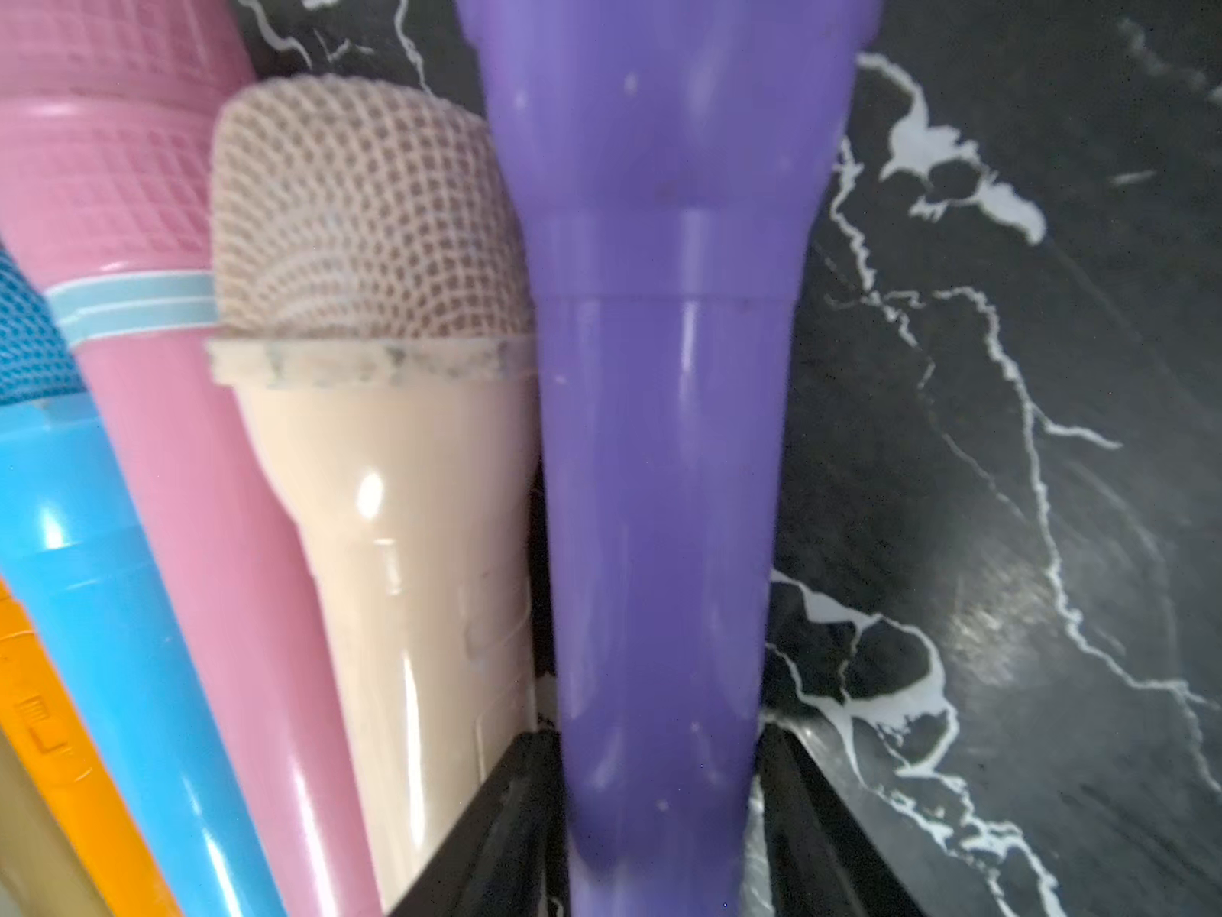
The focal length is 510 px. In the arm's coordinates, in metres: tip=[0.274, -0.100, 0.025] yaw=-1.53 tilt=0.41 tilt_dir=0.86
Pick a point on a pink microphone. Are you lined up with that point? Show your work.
Pink microphone: pixel (90, 90)
Where the gripper would land: (704, 706)
Error right in the picture ≈ -0.093 m
Error up in the picture ≈ 0.107 m
Picture right, in the arm's axes = (cos(yaw), sin(yaw)) = (cos(-1.53), sin(-1.53)) = (0.041, -0.999)
Picture up, in the arm's axes = (-sin(yaw), cos(yaw)) = (0.999, 0.041)
Move = error right * picture right + error up * picture up = -0.093 * (0.041, -0.999) + 0.107 * (0.999, 0.041) = (0.103, 0.097) m
New position = tip + move = (0.274, -0.100) + (0.103, 0.097) = (0.377, -0.003) m
Distance to move = sqrt(0.103^2 + 0.097^2) = 0.141 m
Lined up (within 0.02 m)? 0.141 >= 0.02, so no
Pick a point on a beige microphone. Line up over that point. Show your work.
Beige microphone: pixel (375, 345)
Where the gripper would land: (704, 706)
Error right in the picture ≈ -0.034 m
Error up in the picture ≈ 0.069 m
Picture right, in the arm's axes = (cos(yaw), sin(yaw)) = (cos(-1.53), sin(-1.53)) = (0.041, -0.999)
Picture up, in the arm's axes = (-sin(yaw), cos(yaw)) = (0.999, 0.041)
Move = error right * picture right + error up * picture up = -0.034 * (0.041, -0.999) + 0.069 * (0.999, 0.041) = (0.068, 0.037) m
New position = tip + move = (0.274, -0.100) + (0.068, 0.037) = (0.342, -0.063) m
Distance to move = sqrt(0.068^2 + 0.037^2) = 0.077 m
Lined up before moving (within 0.02 m)? 0.077 >= 0.02, so no
